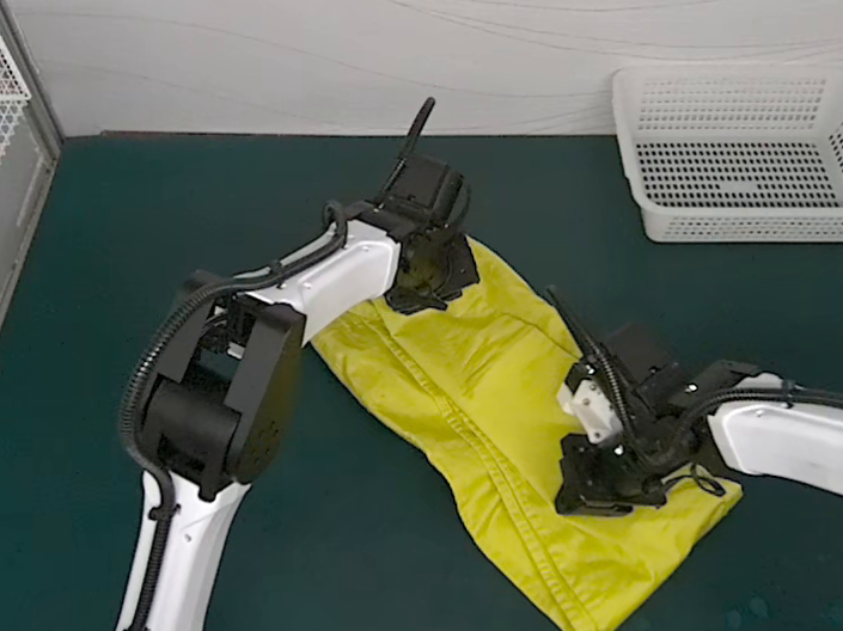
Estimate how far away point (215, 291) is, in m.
0.607
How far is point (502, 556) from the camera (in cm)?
86.5
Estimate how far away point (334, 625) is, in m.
0.816
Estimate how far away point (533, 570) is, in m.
0.851
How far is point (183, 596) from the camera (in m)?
0.625
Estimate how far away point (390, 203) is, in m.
0.849
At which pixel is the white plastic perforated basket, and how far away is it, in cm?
(816, 155), 121.4 cm
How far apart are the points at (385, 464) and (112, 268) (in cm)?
43.6
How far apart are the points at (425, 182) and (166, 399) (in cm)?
35.1
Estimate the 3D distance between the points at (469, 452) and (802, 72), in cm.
70.0
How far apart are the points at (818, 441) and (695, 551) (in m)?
0.328
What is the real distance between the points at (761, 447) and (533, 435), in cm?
34.5
